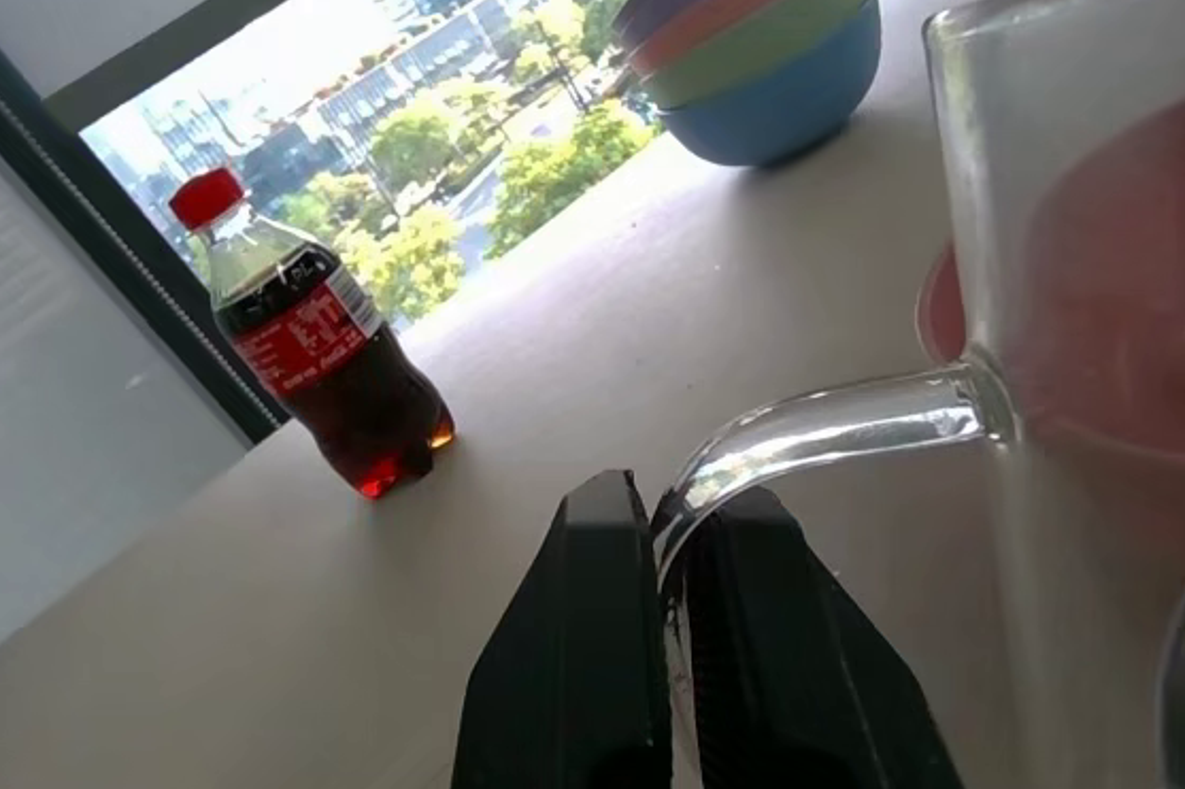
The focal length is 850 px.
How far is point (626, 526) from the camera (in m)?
0.08
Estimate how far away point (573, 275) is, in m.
0.49
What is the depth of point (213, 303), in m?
0.36
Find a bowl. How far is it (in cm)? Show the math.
Pixel: (788, 109)
Opposite edges: (695, 152), (880, 47)
Size in the image = √((880 - 695)² + (152 - 47)²) = 213 px
Real size ≈ 10.7 cm
Depth = focal length × real size / size in the image = 850 × 10.7 / 213 = 42.7 cm
